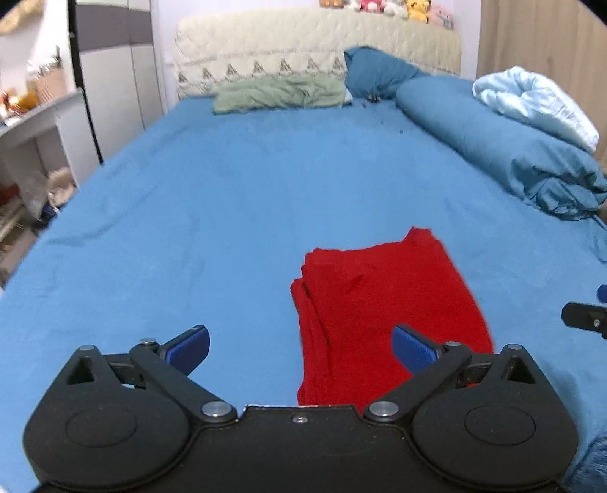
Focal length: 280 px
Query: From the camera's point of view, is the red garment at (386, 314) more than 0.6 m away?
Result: No
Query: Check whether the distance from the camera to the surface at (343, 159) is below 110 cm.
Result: Yes
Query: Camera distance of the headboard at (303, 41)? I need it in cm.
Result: 125.3 cm
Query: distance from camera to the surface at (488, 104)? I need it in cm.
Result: 66.3 cm
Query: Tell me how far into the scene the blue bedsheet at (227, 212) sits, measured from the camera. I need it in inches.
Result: 19.6 in
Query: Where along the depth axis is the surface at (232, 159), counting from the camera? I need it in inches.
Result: 27.1 in
